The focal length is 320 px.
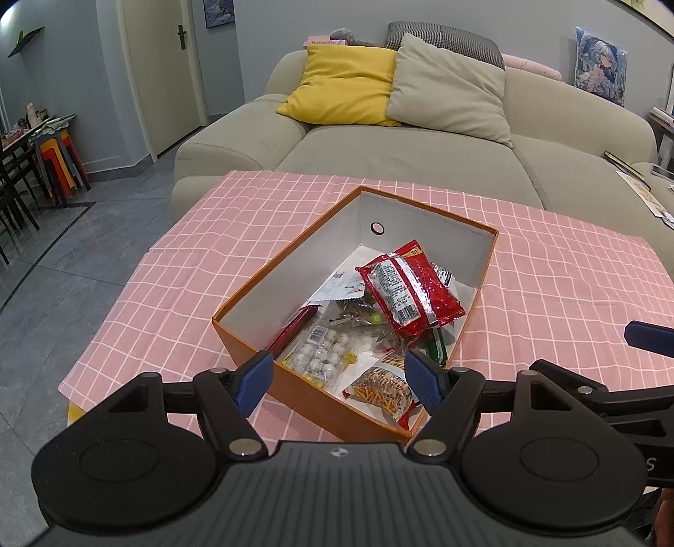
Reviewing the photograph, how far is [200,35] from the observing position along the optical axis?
188.7cm

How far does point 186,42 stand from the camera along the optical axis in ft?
6.147

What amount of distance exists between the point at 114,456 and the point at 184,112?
2.962m

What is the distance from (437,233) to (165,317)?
0.420 meters

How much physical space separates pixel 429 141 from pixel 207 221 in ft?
2.168

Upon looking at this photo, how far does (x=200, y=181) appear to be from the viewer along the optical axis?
0.781 meters

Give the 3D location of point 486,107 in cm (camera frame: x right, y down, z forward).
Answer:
(50.2, -59.3, 86.5)

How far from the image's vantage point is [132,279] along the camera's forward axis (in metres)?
0.489

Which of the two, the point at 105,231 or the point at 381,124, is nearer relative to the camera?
the point at 381,124

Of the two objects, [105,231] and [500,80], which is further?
[105,231]

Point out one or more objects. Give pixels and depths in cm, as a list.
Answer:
- pink cloth (548, 274): 46.4 cm
- beige sofa (421, 152): 79.0 cm
- orange box (291, 269): 37.4 cm
- red foil packet (411, 290): 34.6 cm

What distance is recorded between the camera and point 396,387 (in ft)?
0.952

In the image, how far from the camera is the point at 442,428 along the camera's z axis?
0.218ft

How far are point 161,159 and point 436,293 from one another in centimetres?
238.5

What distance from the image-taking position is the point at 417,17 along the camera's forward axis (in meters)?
0.985

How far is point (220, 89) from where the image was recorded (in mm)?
2281

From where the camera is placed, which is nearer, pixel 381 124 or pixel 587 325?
pixel 587 325

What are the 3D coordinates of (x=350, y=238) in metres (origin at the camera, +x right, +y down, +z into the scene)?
(0.018, -0.066, 0.482)
